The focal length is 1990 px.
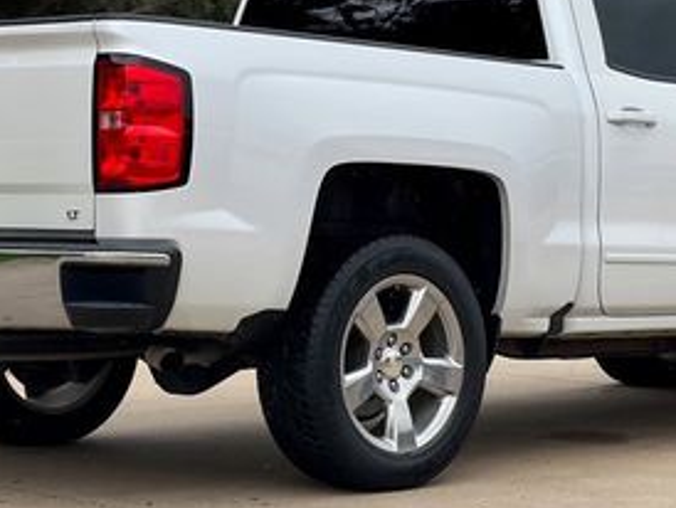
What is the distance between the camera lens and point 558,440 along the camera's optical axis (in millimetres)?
8788

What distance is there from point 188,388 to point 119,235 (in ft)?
3.03

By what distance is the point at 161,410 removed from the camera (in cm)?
1012

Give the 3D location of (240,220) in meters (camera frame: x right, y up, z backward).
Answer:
(-0.32, 0.11, -6.51)

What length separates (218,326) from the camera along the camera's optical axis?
6579 mm

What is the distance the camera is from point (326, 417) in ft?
22.4

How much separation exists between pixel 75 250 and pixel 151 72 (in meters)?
0.62

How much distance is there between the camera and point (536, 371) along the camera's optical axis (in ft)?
39.6

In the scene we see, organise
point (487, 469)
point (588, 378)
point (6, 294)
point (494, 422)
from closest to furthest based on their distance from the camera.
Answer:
point (6, 294) < point (487, 469) < point (494, 422) < point (588, 378)

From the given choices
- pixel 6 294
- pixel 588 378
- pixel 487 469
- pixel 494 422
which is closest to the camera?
pixel 6 294

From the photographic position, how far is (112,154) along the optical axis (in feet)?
21.0

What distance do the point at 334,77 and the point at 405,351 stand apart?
105 centimetres

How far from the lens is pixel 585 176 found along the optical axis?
761 cm

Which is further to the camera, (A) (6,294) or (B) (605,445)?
(B) (605,445)

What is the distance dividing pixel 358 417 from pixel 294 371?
0.52 metres

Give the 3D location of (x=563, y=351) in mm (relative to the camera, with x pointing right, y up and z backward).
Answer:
(898, -388, -7909)

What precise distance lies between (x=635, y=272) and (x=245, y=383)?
4.05m

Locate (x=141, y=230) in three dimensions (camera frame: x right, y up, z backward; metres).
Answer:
(-0.62, 0.07, -6.37)

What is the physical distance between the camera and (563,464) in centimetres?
799

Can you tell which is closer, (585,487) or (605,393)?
(585,487)

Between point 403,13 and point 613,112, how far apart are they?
3.69ft

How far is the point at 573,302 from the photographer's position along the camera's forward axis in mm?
7630

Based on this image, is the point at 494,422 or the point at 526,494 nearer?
the point at 526,494
